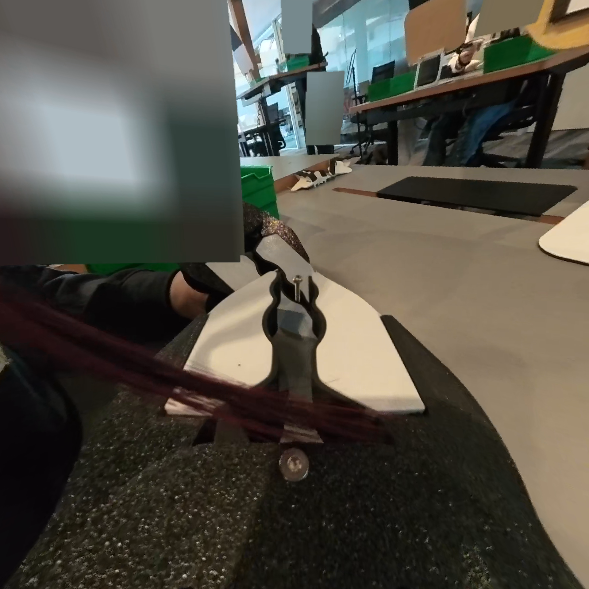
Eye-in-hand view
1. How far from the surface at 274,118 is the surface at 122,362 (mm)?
Around 4961 mm
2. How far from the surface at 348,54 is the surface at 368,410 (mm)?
Around 5996 mm
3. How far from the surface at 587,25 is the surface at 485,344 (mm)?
Around 274 mm
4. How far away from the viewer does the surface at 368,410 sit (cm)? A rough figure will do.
Around 6 cm
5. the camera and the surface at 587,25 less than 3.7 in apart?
No
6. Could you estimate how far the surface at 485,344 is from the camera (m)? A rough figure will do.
Around 0.18 m
